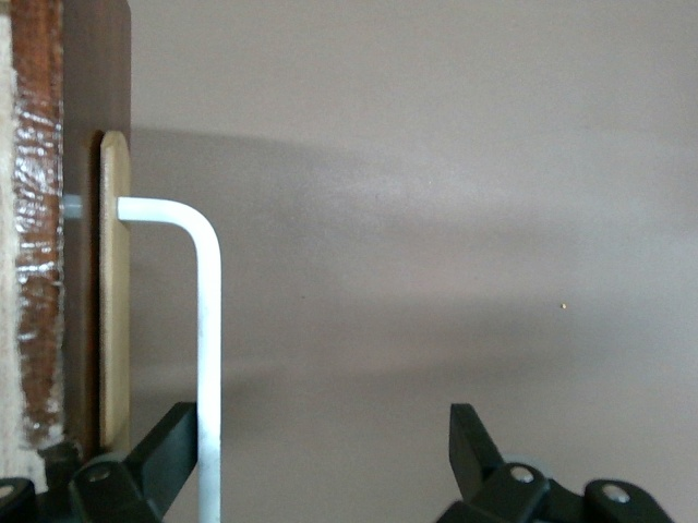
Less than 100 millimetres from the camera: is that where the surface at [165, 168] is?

no

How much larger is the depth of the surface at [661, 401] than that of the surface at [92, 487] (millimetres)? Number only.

329

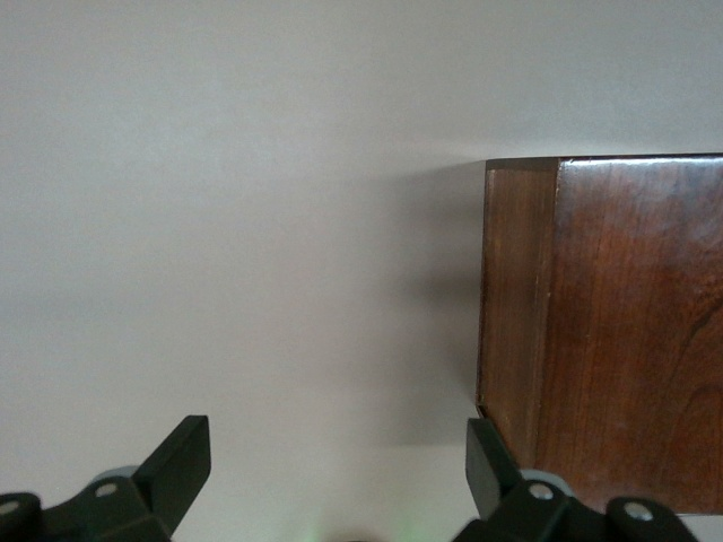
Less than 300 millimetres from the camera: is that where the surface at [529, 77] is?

no

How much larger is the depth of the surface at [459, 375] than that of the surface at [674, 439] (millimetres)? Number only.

214

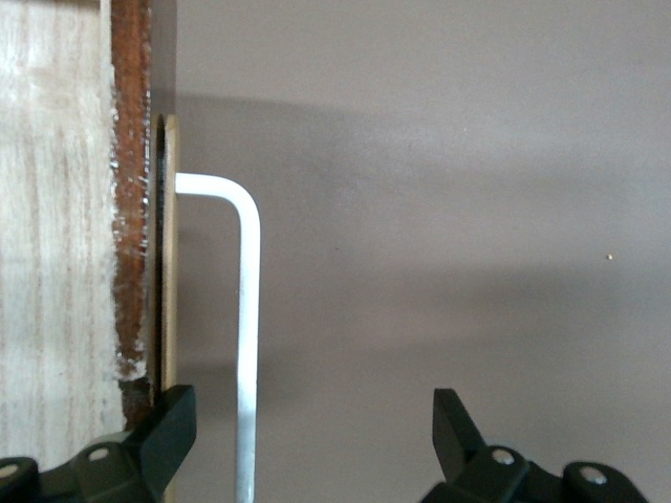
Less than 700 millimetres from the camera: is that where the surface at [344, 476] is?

yes

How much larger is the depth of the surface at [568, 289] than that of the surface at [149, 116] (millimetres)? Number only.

235

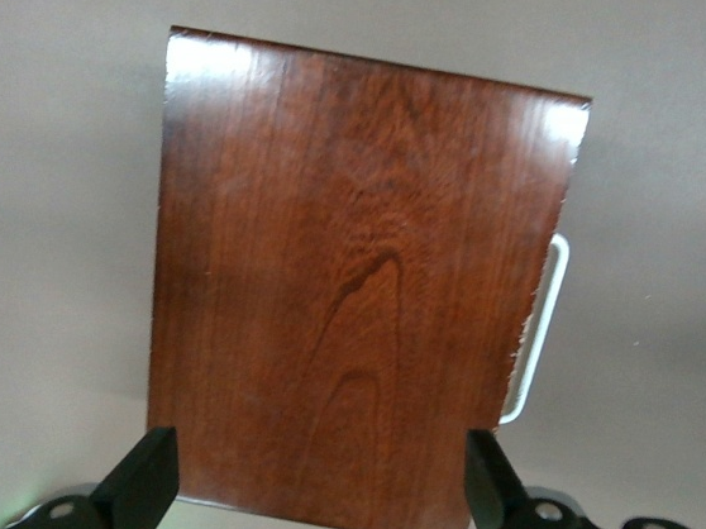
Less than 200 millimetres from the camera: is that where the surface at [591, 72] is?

no

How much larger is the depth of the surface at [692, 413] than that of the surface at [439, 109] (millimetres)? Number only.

268

